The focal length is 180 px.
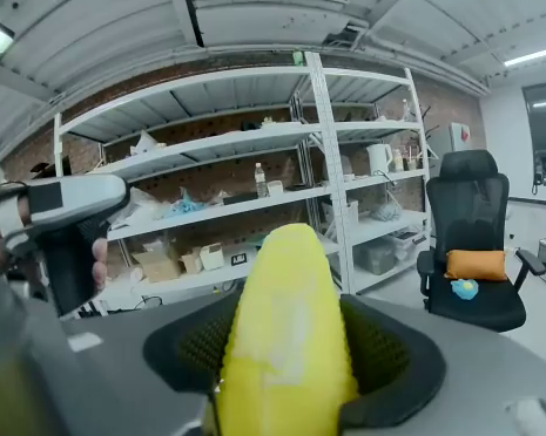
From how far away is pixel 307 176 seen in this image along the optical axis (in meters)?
1.63

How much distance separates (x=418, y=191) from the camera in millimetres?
1910

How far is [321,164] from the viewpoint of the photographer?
1658 mm

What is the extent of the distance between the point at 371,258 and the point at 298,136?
3.688ft

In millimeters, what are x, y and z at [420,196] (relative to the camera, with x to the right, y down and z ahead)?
(2009, -277, 1929)

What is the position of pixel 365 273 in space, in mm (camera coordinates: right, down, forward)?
(791, 493, 1377)

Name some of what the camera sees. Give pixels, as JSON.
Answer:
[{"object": "corn cob", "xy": [280, 345]}]

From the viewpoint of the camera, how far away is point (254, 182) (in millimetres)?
1647

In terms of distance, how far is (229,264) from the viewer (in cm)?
121.1

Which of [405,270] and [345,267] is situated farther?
[405,270]

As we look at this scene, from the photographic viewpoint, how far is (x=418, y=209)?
1.96 metres

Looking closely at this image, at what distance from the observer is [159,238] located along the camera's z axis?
1.08 m

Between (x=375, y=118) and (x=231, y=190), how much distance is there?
5.745 feet

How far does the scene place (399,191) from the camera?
6.153 feet

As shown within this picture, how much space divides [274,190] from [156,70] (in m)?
1.80

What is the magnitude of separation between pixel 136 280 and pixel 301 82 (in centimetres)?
192.6

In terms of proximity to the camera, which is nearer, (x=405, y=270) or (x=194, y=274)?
(x=194, y=274)

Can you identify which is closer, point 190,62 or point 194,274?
point 194,274
